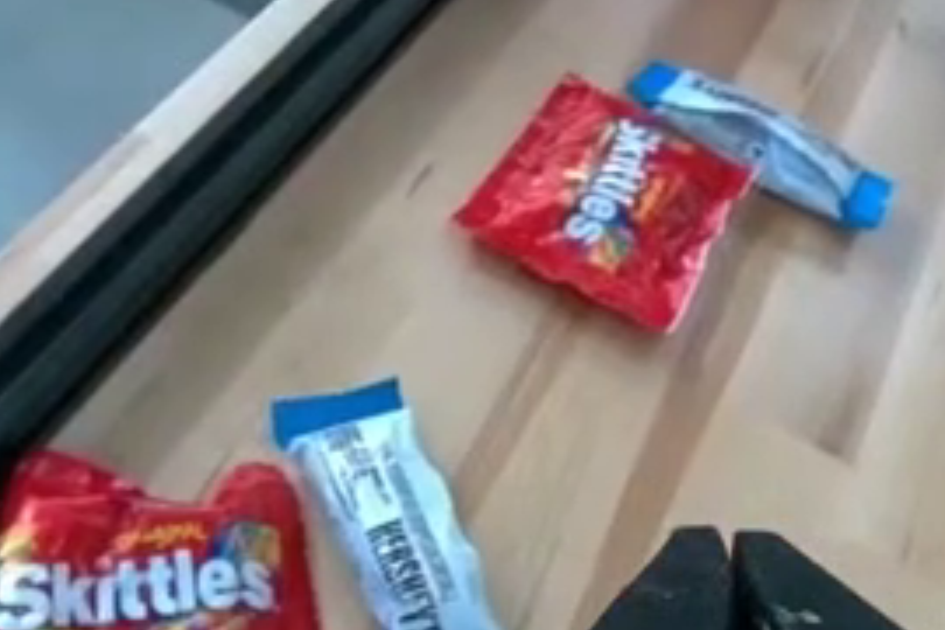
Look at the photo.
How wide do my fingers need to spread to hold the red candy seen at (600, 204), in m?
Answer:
I'd put it at 0.070 m.
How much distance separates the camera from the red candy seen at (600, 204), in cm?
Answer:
I'd say 34.3 cm.
